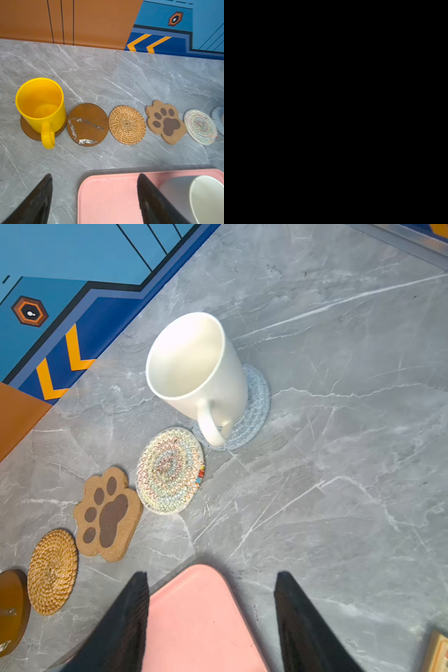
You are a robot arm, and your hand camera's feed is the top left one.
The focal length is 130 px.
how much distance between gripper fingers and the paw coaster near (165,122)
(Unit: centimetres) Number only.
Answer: 34.0
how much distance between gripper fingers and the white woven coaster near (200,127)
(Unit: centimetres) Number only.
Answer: 42.6
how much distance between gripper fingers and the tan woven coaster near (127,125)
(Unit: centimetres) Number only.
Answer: 26.6
